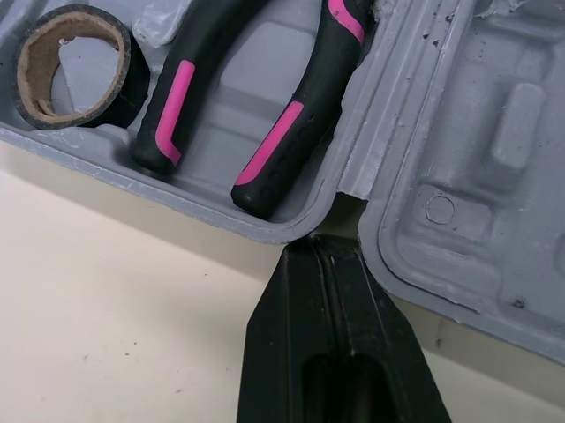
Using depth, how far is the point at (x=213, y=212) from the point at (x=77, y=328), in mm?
58 millimetres.
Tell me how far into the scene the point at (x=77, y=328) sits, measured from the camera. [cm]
10.2 centimetres.
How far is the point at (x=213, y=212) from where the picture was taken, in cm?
8.5 centimetres.
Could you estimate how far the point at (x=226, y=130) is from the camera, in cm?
10.6 centimetres.
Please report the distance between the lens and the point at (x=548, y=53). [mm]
96 millimetres.
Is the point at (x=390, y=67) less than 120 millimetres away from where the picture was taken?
Yes.
